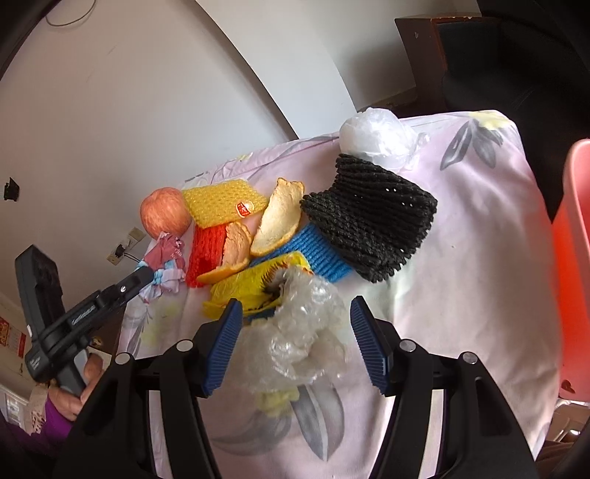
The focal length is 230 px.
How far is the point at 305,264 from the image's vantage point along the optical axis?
6.02 inches

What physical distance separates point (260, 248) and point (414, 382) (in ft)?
0.494

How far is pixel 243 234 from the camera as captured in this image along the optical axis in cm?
20.9

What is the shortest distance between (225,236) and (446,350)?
20.1cm

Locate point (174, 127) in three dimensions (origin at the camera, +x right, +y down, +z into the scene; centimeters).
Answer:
(-52.2, -49.6, 78.4)

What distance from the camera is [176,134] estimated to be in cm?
80.9

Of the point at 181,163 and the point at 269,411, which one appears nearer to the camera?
the point at 269,411

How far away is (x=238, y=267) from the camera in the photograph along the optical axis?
0.182m

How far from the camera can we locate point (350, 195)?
0.169m

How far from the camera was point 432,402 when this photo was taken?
3.32 inches

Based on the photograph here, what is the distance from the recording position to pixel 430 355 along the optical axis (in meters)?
0.066

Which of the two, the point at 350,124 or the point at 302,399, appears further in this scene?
the point at 350,124

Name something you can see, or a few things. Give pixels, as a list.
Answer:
- red bin (573, 235)

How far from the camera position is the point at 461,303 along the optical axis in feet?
0.346

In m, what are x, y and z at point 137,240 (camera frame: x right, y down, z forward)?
(-0.945, -0.016, 1.123)

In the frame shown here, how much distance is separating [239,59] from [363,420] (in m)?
1.005

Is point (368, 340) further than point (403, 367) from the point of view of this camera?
Yes

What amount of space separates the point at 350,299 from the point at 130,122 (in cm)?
108.8
